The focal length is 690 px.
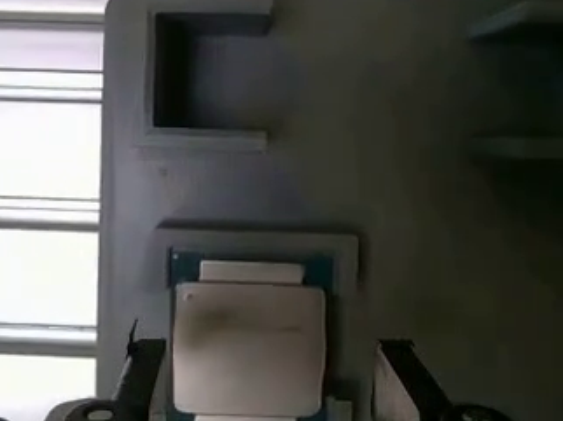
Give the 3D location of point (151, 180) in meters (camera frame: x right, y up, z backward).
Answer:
(-0.039, 0.009, -0.202)

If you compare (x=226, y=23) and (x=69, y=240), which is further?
(x=69, y=240)

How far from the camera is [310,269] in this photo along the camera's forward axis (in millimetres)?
198

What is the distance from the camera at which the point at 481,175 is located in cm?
21.0

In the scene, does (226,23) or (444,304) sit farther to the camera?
(444,304)

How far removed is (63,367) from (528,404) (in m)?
0.14

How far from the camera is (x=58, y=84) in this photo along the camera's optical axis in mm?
205

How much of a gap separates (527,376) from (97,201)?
0.14 meters

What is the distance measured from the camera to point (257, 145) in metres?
0.17

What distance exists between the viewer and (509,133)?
0.684 ft

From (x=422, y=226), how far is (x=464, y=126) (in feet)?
0.10

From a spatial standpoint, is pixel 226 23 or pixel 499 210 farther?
pixel 499 210

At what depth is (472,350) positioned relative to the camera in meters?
0.22

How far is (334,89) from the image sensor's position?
20.3 cm

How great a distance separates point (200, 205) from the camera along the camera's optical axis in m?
0.20

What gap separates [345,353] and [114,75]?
108 mm

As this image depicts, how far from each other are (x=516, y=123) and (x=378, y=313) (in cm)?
6.9

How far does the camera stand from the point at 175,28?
184 mm

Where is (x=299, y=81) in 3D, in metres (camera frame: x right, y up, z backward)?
(0.005, 0.038, -0.202)

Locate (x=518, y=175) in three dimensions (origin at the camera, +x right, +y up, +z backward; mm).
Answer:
(69, 11, -211)

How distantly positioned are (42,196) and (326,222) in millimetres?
87
